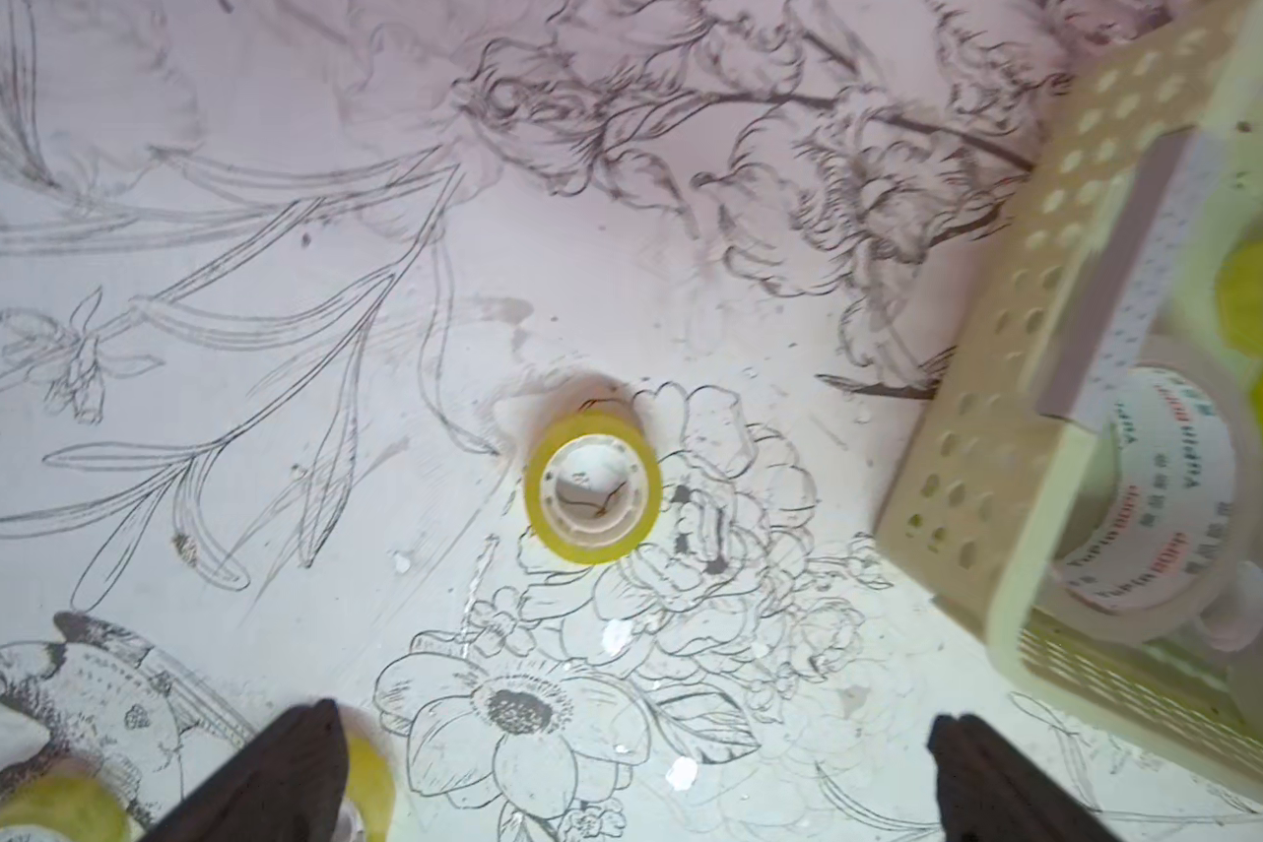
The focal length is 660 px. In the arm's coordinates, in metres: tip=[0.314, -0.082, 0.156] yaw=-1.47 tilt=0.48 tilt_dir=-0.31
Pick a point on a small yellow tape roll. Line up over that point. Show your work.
Small yellow tape roll: pixel (593, 476)
Spot straight below the gripper: (558, 521)
Gap right in the picture ~ 0.013 m
Gap up in the picture ~ 0.011 m
Picture right, in the arm's axes = (cos(yaw), sin(yaw)) = (cos(-1.47), sin(-1.47)) = (0.101, -0.995)
Picture up, in the arm's axes = (-sin(yaw), cos(yaw)) = (0.995, 0.101)
Move = gap right * picture right + gap up * picture up = 0.013 * (0.101, -0.995) + 0.011 * (0.995, 0.101) = (0.012, -0.012) m
New position = tip + move = (0.314, -0.082) + (0.012, -0.012) = (0.326, -0.094) m
Length of the move = sqrt(0.012**2 + (-0.012)**2) = 0.017 m
Lined up already (within 0.02 m)? 0.017 < 0.02, so yes
